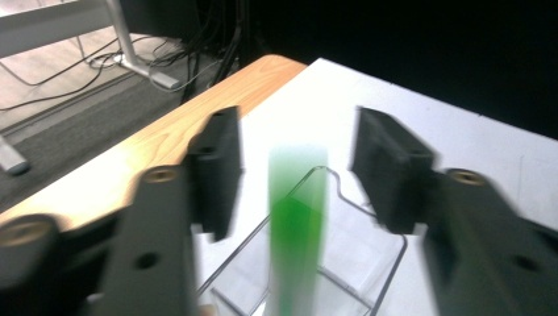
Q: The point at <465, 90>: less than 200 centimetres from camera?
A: yep
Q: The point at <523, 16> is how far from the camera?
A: 69.6 centimetres
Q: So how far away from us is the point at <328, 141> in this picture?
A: 33.0 centimetres
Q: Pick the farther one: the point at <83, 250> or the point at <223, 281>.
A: the point at <223, 281>
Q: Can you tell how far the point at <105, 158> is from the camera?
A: 31.7 centimetres
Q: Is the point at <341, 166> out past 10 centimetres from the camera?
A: yep
